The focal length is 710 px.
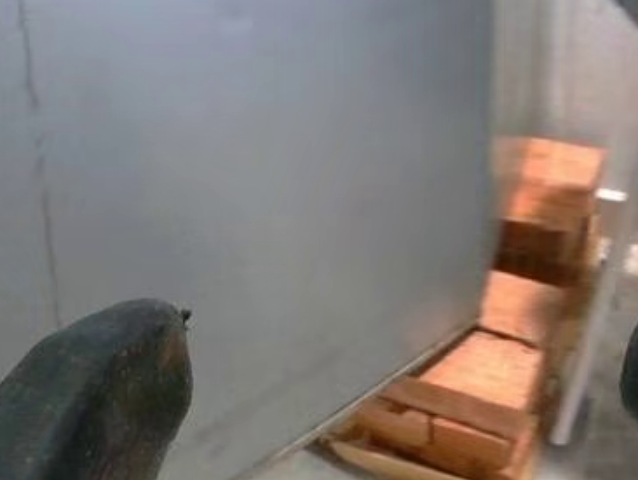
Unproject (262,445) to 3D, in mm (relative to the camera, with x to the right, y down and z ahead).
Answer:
(-52, 186, 635)

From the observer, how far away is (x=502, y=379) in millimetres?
753

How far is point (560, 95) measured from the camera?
100.6cm

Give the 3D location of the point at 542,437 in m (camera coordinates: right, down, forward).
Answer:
(0.285, 0.251, 0.873)

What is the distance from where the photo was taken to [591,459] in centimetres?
84.6

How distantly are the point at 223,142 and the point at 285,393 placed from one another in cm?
25.9

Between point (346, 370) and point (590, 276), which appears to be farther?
point (590, 276)

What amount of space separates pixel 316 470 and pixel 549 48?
64.5cm

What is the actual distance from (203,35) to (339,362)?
1.138 feet

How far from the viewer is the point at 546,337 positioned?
78.9 centimetres

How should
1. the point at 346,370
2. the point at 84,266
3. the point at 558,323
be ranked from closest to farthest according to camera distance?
the point at 84,266 < the point at 346,370 < the point at 558,323

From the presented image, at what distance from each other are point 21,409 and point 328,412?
637 mm

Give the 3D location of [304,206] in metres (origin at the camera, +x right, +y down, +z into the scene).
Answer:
(-0.011, -0.023, 0.523)

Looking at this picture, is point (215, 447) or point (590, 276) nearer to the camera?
point (215, 447)

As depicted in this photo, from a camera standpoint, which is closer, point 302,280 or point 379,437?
point 302,280

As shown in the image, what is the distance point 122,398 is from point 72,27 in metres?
0.328

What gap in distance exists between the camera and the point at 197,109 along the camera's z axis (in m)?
0.433

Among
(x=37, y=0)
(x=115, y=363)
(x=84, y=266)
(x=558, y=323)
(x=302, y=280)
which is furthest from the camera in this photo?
(x=558, y=323)

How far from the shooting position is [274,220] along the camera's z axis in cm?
51.1

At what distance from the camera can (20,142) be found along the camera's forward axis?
36.8cm

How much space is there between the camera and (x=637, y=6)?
0.635 m

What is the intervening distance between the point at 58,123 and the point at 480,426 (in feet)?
1.855

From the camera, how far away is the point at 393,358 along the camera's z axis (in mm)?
724
